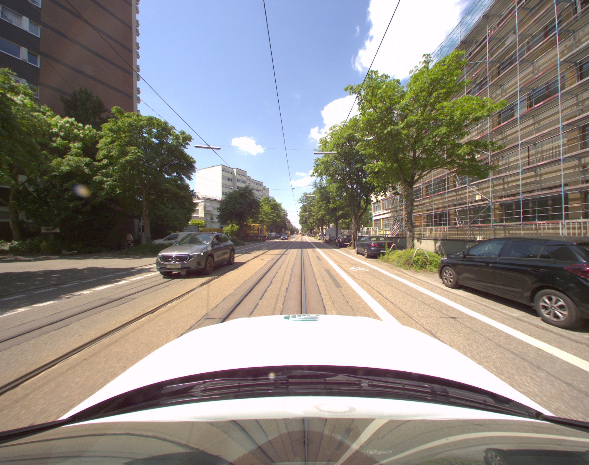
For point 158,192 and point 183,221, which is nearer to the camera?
point 158,192

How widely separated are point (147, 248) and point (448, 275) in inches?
759

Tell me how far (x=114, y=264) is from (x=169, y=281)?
7316 mm

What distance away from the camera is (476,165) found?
28.7 ft

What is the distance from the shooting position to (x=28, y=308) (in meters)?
4.79

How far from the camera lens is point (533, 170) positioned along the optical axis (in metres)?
16.5

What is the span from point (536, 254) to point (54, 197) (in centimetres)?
2371

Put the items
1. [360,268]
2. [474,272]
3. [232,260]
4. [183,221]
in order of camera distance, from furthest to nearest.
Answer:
[183,221]
[232,260]
[360,268]
[474,272]

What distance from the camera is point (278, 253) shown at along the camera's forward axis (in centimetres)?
1756

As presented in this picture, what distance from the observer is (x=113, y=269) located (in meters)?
10.6

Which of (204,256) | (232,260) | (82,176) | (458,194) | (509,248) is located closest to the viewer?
(509,248)

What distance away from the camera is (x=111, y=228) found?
19352mm

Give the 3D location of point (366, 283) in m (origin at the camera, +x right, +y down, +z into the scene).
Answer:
(2.03, 1.56, 6.61)

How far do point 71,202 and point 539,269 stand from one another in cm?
2432

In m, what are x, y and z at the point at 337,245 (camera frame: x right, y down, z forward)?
(4.87, 1.75, 27.48)

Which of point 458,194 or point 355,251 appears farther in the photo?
point 458,194

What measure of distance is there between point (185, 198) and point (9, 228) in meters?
14.5

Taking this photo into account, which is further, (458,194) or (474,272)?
(458,194)

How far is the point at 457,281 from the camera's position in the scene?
5.94m

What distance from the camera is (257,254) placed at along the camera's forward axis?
16.3 meters

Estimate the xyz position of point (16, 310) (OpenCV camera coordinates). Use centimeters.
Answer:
(-600, 166, 468)

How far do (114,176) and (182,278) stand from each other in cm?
1232

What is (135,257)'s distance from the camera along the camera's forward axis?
15397 mm
